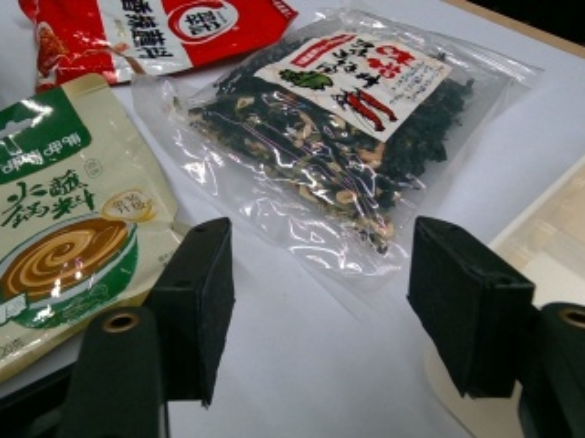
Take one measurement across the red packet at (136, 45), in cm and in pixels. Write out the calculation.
Physical size ≈ 17.6 cm
Edges: (37, 45), (267, 45)
Size in pixels = 267 - 37 = 230 px
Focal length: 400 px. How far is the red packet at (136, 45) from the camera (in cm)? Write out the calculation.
Distance = focal length × physical size / size in pixels = 400 × 17.6 / 230 = 30.6 cm
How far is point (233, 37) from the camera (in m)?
0.332
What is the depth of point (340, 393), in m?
0.168
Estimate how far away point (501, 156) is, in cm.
26.6
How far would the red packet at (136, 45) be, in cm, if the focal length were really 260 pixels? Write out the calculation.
Distance = focal length × physical size / size in pixels = 260 × 17.6 / 230 = 19.9 cm
